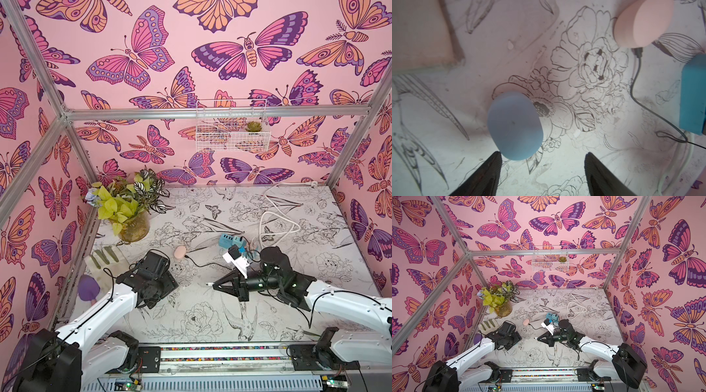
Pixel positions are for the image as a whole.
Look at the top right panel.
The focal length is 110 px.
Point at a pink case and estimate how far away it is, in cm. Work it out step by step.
Location: (643, 24)
Opposite edges: (614, 24), (669, 24)
Size in the image = 669 - 614 = 55 px
Physical size ≈ 5.8 cm
Depth = focal length × physical size / size in the image = 110 × 5.8 / 55 = 11.6 cm
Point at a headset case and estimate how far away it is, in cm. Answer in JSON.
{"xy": [514, 125], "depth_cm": 8.7}
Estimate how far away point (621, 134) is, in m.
0.19
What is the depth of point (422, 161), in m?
0.10
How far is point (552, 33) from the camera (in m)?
0.10
